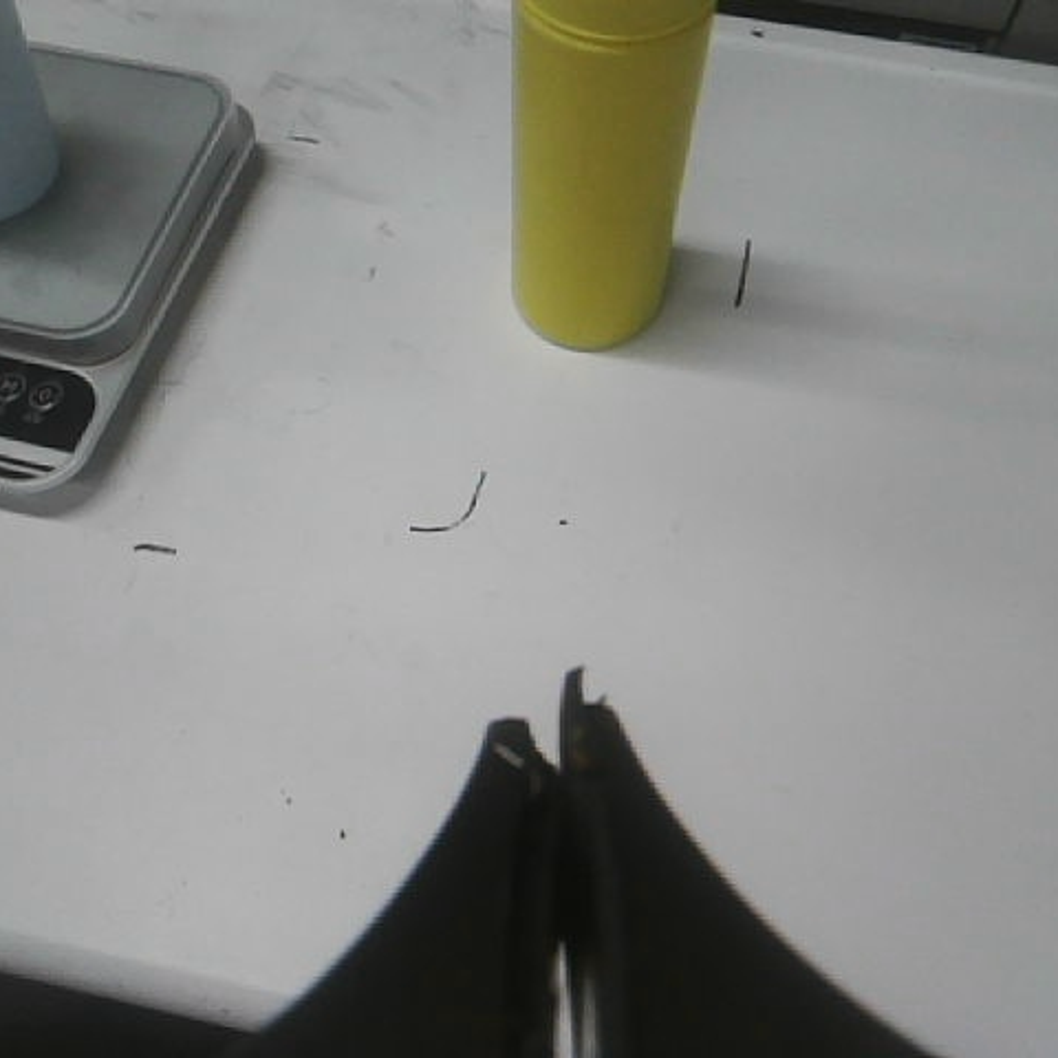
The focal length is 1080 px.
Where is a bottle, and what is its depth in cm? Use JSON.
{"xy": [609, 71], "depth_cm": 33.0}
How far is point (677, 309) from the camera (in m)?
0.459
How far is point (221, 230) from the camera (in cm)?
47.3
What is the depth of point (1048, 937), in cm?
33.0
